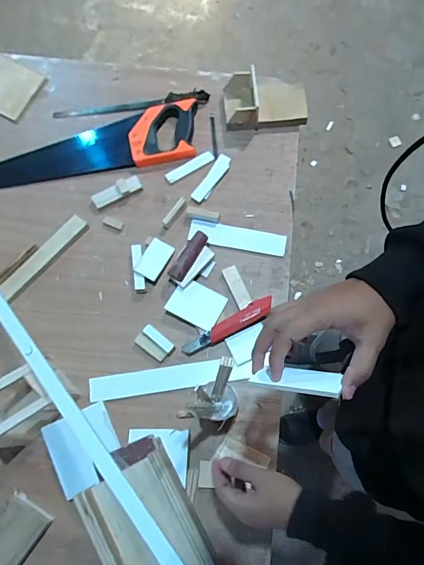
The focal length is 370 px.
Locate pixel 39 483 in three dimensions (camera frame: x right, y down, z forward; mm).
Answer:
(-288, 355, 637)

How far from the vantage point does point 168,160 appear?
820 mm

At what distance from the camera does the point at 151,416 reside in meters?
0.65

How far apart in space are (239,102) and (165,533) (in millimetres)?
795

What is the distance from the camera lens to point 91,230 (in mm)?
792

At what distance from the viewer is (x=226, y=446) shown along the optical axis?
0.61 m

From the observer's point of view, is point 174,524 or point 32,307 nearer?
point 174,524

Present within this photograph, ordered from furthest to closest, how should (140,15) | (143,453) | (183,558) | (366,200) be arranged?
(140,15) > (366,200) > (143,453) > (183,558)

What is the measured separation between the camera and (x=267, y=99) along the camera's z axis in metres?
0.82

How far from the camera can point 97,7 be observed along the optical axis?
79.81 inches

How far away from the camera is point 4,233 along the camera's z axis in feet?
2.68

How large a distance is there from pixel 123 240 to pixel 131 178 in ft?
0.40

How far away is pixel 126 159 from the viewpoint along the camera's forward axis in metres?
0.84

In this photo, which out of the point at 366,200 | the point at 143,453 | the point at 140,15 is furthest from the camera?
the point at 140,15

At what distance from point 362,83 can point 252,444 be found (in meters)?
1.73

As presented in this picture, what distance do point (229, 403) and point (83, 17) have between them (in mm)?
2123

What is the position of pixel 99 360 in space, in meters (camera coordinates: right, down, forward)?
(-0.195, 0.156, 0.705)

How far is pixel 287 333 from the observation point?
1.096 feet

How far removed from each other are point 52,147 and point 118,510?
27.99 inches

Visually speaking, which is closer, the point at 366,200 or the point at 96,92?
the point at 96,92

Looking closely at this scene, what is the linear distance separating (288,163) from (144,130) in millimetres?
291

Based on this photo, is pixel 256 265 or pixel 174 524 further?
pixel 256 265

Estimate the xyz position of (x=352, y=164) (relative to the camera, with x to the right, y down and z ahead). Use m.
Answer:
(0.628, -0.478, 1.654)
